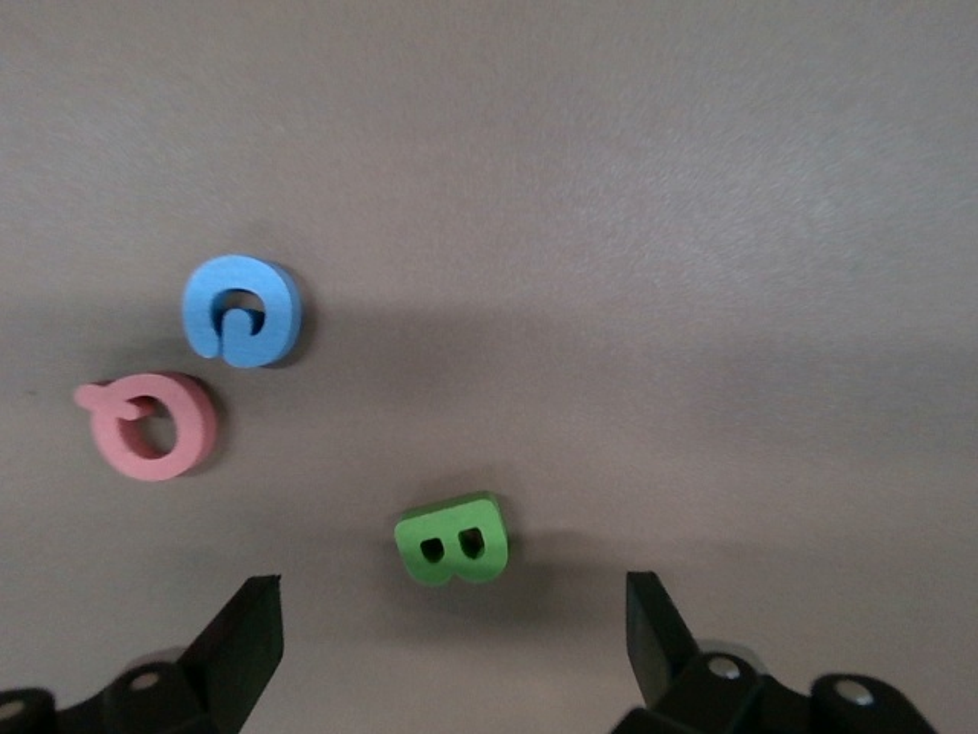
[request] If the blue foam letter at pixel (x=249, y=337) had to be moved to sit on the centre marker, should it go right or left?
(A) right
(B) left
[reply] A
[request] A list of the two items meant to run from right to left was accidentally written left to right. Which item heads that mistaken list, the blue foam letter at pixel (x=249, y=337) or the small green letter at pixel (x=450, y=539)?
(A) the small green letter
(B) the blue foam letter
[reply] B
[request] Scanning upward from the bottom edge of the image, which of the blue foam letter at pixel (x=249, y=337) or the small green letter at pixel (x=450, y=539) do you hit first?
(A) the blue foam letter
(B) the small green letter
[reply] B
